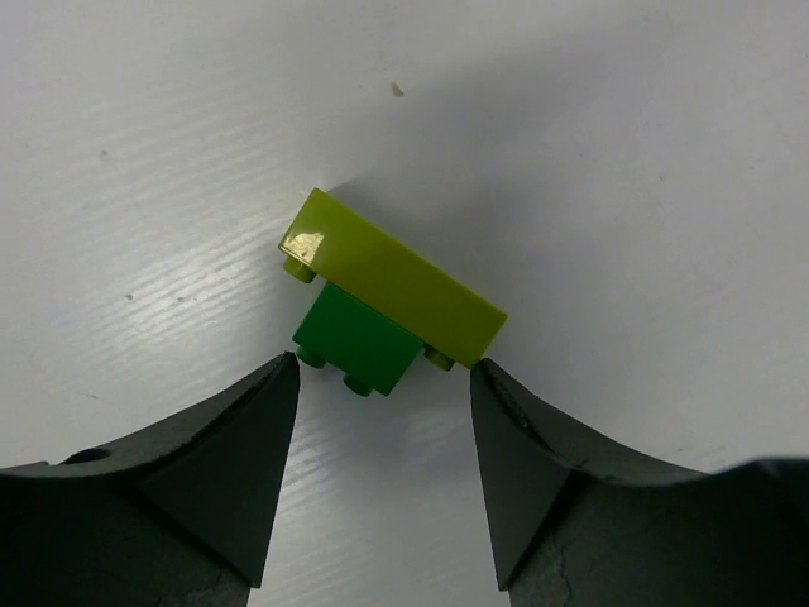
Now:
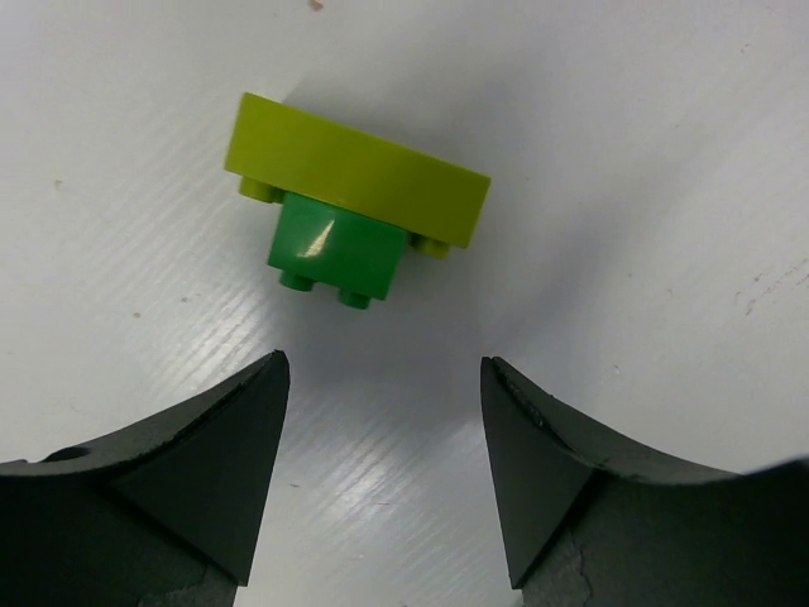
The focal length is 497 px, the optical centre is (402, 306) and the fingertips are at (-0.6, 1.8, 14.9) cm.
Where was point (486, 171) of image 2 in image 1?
[504, 308]
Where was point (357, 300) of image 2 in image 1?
[360, 388]
